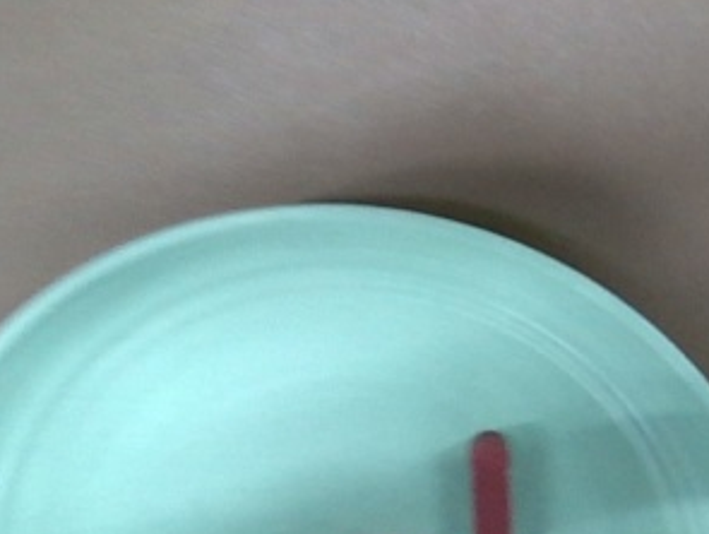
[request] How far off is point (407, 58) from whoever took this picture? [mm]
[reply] 197 mm.
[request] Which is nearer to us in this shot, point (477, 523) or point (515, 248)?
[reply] Point (515, 248).
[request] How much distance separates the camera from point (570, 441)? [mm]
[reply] That's 198 mm.
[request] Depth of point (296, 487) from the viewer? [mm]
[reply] Roughly 210 mm from the viewpoint.
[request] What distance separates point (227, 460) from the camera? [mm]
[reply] About 211 mm.
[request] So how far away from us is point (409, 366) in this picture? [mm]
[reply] 201 mm or so.
